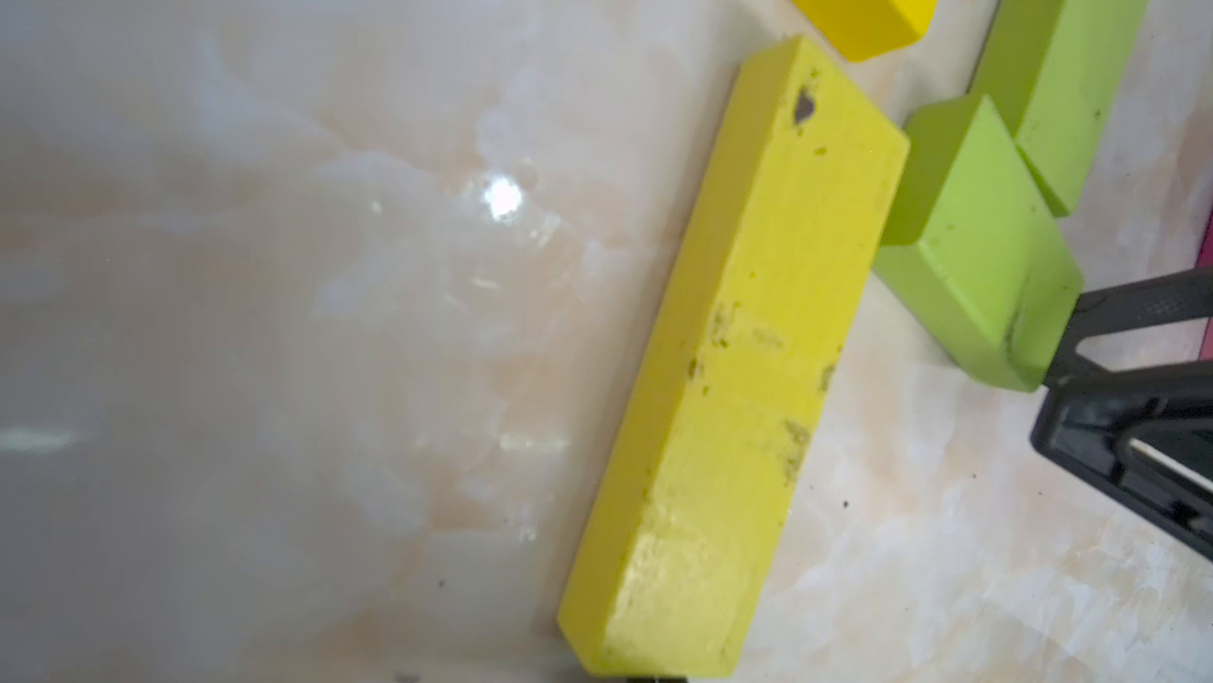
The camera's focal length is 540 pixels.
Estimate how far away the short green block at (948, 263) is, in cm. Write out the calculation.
Actual size ≈ 3.6 cm
Endpoints: (894, 292), (1049, 211)
Size in the image = √((1049 - 894)² + (292 - 211)²) = 175 px
Distance from the camera = focal length · actual size / size in the image = 540 · 3.6 / 175 = 11.1 cm
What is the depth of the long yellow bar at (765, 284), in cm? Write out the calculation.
Actual size ≈ 8.4 cm
Endpoints: (634, 675), (838, 69)
Size in the image = √((838 - 634)² + (675 - 69)²) = 639 px
Distance from the camera = focal length · actual size / size in the image = 540 · 8.4 / 639 = 7.1 cm
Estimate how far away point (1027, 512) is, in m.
0.167
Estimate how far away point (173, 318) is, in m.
0.056
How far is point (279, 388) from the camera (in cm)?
6.2
